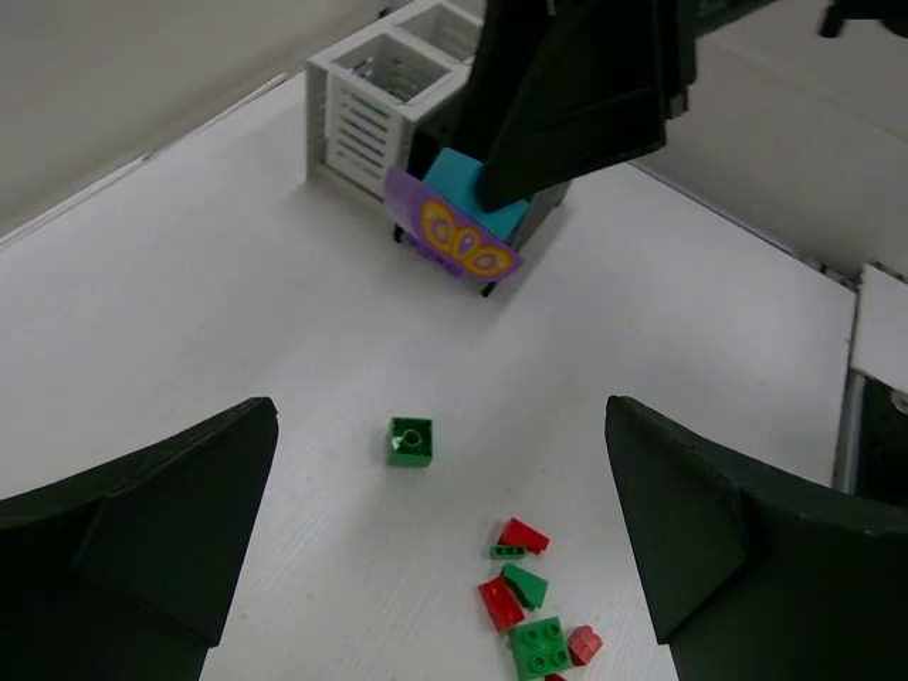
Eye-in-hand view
Query: Cropping in from just one edge, from which edge, top or bottom, would the teal lego at (451, 176) survive longer than the green brick at (528, 585)?
Options: bottom | top
Result: bottom
Query: Suppose a sound pulse were emitted from the camera. Which would it hit sooner, the teal lego at (451, 176) or the green brick at (528, 585)?
Options: the teal lego | the green brick
Result: the teal lego
Query: Reading the image from its top edge downward, does the green brick at (528, 585) come after the teal lego at (451, 176)?
Options: yes | no
Result: yes
